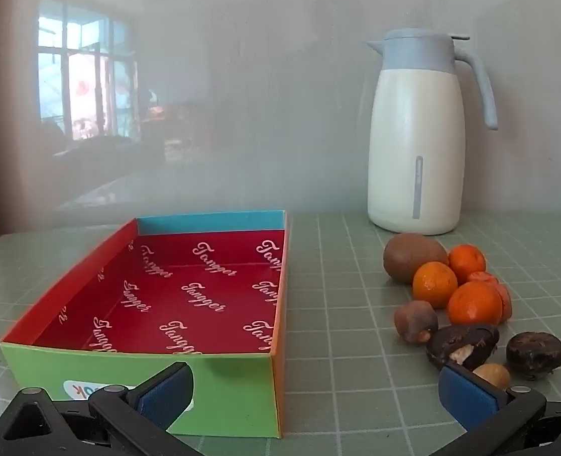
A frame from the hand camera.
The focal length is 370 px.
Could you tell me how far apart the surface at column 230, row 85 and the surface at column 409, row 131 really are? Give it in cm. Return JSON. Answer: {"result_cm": 28.0}
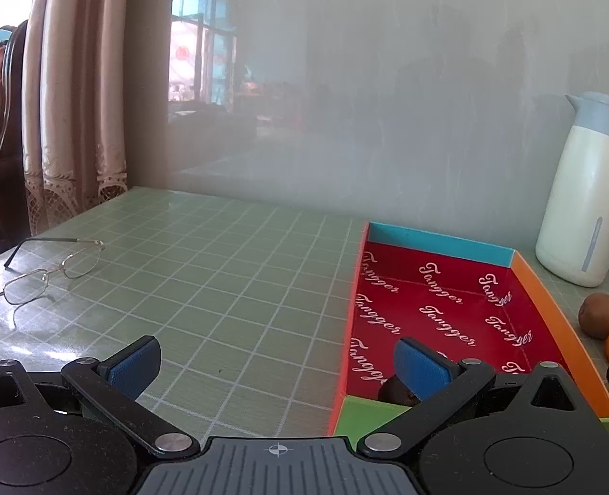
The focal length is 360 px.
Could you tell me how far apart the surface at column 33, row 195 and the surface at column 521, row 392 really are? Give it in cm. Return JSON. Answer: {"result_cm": 71.8}
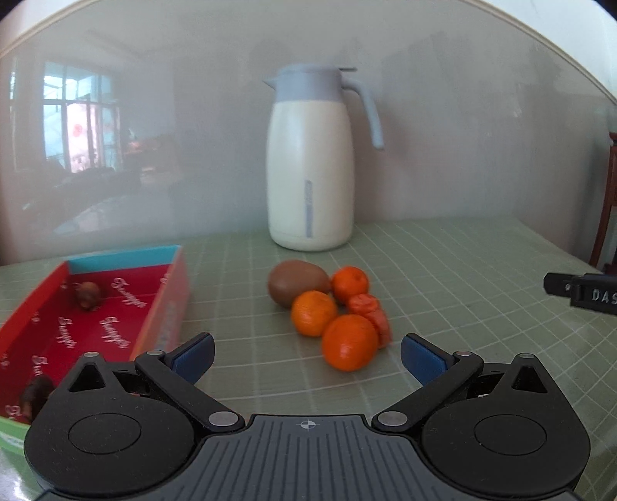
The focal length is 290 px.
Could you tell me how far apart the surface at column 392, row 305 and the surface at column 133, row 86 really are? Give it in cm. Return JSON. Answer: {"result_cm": 53.4}
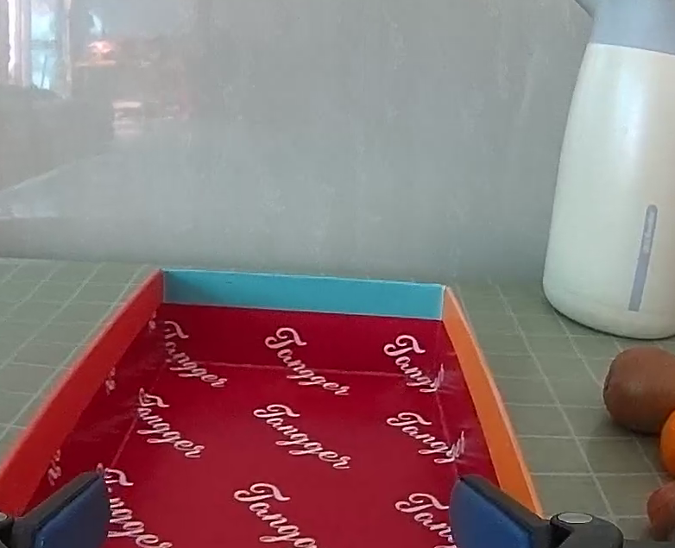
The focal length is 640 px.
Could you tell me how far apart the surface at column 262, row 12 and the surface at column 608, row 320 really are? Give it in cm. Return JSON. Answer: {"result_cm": 37.0}
